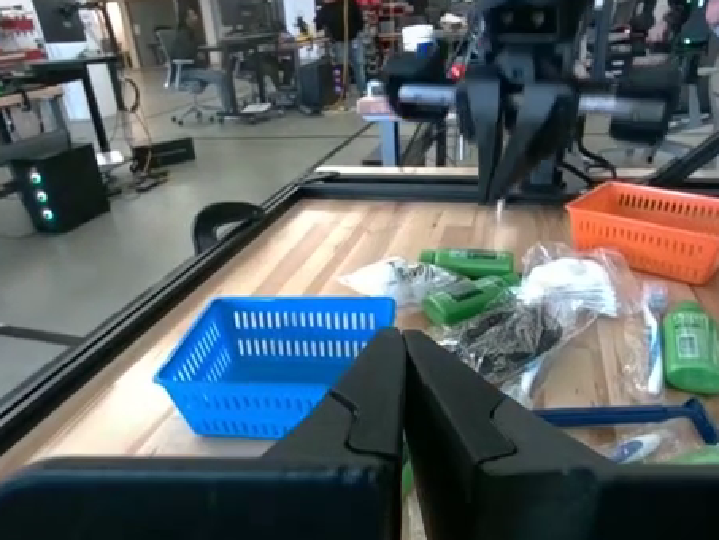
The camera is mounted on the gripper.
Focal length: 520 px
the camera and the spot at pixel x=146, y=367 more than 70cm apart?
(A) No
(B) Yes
A
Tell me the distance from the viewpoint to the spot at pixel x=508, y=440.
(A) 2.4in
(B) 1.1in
A
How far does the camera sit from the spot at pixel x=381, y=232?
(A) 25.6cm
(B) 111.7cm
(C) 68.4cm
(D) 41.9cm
C
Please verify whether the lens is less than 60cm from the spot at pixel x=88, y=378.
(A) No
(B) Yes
B
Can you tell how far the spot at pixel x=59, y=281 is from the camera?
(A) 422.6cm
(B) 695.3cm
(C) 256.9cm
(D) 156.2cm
C
